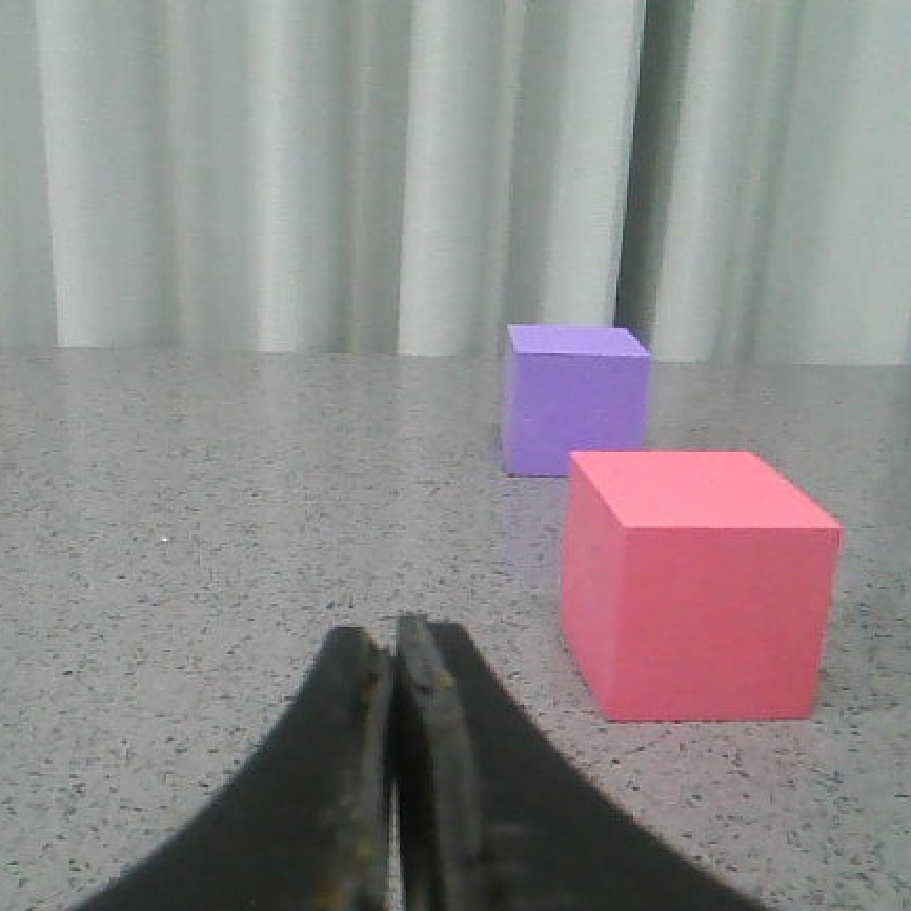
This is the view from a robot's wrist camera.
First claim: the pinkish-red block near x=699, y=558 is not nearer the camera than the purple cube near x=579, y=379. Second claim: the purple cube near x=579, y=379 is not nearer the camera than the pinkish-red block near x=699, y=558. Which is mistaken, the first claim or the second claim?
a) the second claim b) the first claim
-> b)
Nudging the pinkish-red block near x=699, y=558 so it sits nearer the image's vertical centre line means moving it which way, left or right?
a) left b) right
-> a)
